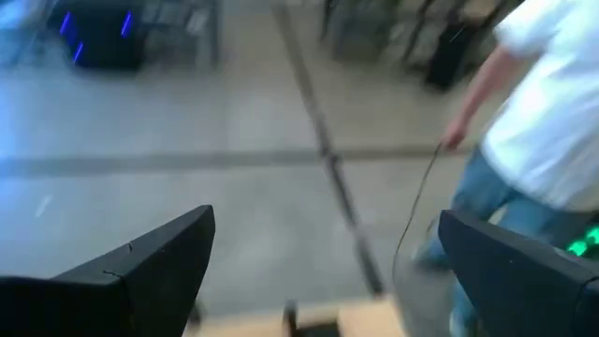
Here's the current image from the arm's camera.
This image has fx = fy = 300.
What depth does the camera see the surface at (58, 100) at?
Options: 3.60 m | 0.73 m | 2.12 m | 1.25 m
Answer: 2.12 m
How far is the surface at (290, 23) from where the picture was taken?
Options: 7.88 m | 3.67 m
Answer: 3.67 m
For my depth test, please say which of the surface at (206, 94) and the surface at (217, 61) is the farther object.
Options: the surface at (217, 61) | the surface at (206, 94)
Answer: the surface at (217, 61)
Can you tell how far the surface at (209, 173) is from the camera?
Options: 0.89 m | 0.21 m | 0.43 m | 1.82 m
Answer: 1.82 m
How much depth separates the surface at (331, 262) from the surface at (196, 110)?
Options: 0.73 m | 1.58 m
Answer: 0.73 m
